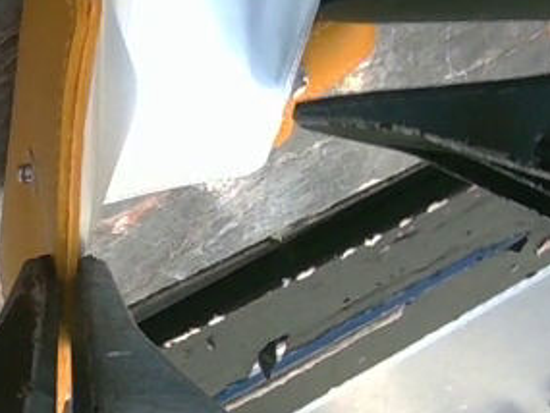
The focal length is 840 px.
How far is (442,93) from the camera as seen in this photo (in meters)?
0.178

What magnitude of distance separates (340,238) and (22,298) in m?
0.235

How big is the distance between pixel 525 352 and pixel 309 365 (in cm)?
25.2

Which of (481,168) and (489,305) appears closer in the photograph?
(481,168)

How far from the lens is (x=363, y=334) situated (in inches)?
16.14

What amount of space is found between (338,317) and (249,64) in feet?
0.669

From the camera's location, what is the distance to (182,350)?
0.324 meters

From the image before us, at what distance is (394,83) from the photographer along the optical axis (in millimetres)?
288

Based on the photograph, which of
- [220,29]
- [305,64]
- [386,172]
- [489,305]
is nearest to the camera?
[220,29]

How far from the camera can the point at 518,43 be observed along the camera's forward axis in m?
0.320

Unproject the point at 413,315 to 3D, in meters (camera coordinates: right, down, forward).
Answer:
(0.063, 0.052, 0.428)

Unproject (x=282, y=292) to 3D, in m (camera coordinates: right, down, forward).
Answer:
(0.002, 0.033, 0.338)

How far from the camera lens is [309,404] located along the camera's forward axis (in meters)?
0.430

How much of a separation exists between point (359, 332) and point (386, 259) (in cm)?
4.7

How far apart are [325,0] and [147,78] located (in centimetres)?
4.8

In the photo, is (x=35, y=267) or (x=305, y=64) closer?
(x=35, y=267)

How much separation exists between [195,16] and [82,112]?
0.060 metres

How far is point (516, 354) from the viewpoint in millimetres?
587

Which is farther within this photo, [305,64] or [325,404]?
[325,404]

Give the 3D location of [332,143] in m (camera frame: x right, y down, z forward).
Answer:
(0.018, -0.021, 0.289)

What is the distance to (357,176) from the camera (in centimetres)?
31.4

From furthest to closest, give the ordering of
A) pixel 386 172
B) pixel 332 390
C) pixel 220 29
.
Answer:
pixel 332 390
pixel 386 172
pixel 220 29

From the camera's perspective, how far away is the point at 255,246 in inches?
12.34
